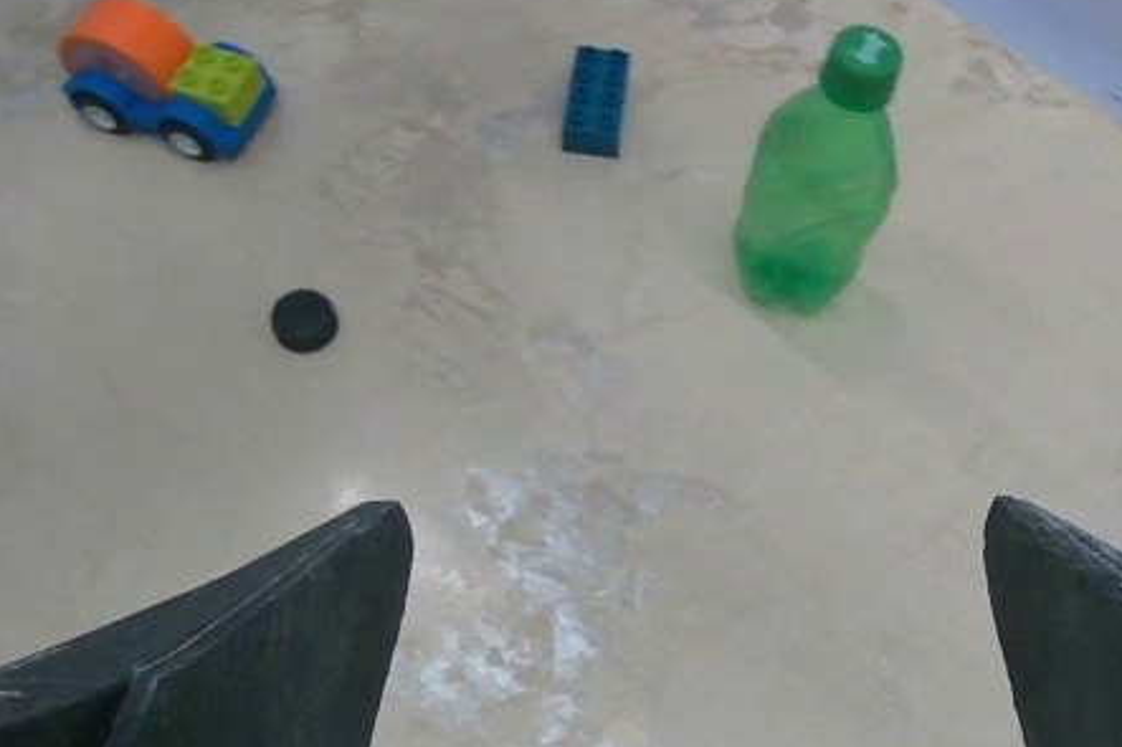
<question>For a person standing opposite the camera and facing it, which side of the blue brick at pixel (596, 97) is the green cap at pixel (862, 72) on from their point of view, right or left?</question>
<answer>left</answer>
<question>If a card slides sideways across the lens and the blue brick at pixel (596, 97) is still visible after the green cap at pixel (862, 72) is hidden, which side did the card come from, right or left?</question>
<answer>right</answer>
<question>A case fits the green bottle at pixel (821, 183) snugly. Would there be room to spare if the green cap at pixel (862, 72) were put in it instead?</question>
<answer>yes</answer>
